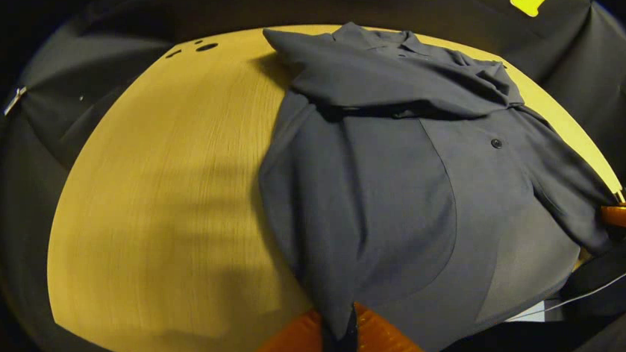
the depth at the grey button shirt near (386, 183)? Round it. 18 cm.
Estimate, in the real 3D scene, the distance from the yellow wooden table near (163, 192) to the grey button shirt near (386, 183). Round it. 20 cm.
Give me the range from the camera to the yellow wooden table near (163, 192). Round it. 19 cm.
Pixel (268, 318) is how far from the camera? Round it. 13 cm.
